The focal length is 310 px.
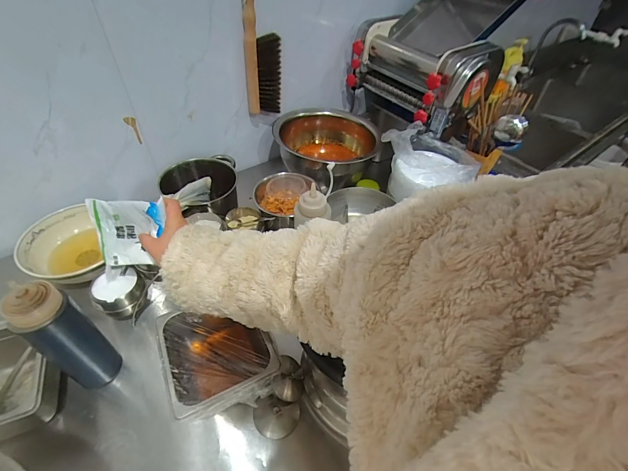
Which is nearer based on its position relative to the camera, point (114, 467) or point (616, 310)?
point (616, 310)

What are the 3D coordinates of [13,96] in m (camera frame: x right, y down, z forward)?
(-0.556, -0.257, 0.580)

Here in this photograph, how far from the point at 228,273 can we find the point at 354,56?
0.809 metres

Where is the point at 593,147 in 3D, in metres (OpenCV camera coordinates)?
(1.112, -0.351, 1.237)

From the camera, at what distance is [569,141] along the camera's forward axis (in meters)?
1.421

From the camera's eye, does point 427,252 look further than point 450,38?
No

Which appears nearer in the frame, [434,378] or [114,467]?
[434,378]

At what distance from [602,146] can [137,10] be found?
1.656 meters

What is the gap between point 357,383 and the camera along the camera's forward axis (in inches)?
9.11

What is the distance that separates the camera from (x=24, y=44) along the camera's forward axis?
0.553 meters

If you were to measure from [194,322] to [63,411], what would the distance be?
252mm

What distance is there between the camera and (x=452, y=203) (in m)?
0.204

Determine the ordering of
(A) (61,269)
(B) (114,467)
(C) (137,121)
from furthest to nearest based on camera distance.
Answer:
1. (C) (137,121)
2. (A) (61,269)
3. (B) (114,467)

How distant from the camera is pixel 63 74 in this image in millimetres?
612

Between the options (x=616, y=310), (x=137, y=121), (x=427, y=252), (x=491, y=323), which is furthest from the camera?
(x=137, y=121)

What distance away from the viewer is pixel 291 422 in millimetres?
513

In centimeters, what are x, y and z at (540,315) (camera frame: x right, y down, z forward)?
(10.6, 3.7, 14.7)

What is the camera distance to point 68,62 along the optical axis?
608 mm

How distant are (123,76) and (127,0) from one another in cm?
14.3

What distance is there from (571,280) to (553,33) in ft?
7.508

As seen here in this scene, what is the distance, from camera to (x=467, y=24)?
37.73 inches

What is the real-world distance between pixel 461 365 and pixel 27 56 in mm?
815

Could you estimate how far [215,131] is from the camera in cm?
87.3
